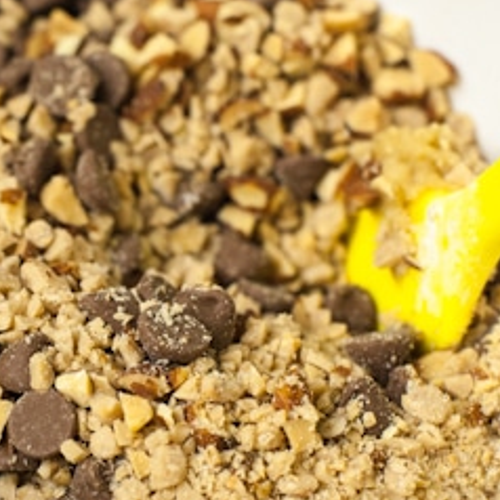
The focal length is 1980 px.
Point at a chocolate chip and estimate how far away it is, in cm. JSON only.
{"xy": [171, 332], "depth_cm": 29.4}
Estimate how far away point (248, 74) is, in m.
0.339
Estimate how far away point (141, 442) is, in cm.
28.7
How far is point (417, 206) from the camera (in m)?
0.323
